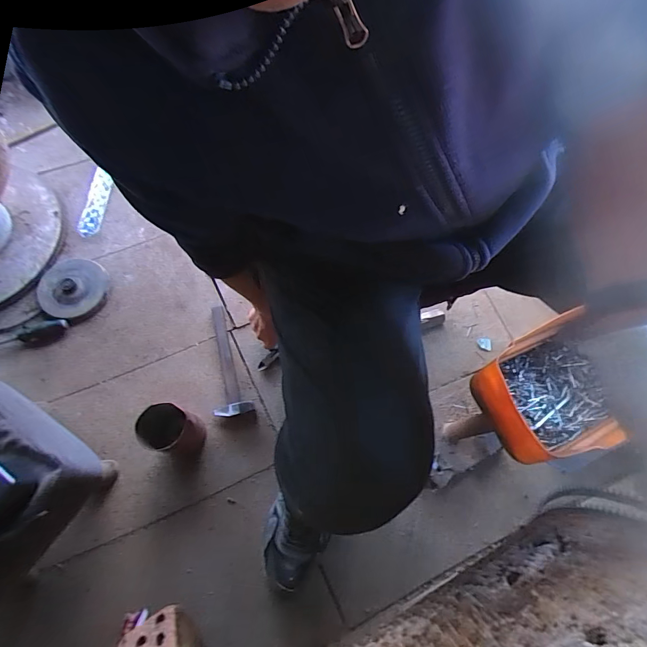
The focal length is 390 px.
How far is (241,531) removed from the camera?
0.701 m

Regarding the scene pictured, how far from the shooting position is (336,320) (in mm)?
362

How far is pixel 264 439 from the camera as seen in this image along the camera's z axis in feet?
2.494

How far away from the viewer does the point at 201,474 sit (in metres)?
0.726

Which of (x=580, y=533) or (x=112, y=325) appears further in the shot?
(x=112, y=325)

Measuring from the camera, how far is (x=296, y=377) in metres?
0.354

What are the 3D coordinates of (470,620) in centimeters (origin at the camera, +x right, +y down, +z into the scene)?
(11.6, 23.3, 30.3)

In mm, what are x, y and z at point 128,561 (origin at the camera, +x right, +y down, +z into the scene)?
(-351, 429, 693)

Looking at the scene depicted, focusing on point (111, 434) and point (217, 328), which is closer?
point (111, 434)

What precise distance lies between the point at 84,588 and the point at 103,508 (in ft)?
0.419

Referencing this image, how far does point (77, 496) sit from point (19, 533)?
4.58 inches

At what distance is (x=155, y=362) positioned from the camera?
2.664 feet

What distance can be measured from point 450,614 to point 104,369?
2.538 feet

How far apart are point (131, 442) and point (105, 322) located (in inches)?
11.29

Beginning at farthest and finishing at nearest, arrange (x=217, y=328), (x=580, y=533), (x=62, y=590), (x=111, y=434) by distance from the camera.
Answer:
1. (x=217, y=328)
2. (x=111, y=434)
3. (x=62, y=590)
4. (x=580, y=533)

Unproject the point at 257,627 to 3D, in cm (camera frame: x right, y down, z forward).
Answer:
(-11.1, 51.0, 64.9)

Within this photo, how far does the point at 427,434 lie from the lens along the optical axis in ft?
1.120

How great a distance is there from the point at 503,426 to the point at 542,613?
16.1 centimetres

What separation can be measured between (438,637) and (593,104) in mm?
429

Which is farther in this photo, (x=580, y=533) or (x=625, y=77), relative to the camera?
(x=580, y=533)

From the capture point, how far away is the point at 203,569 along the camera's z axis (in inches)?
26.28

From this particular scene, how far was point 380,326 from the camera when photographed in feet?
1.217

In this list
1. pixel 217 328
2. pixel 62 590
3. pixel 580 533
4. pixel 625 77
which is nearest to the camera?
pixel 625 77
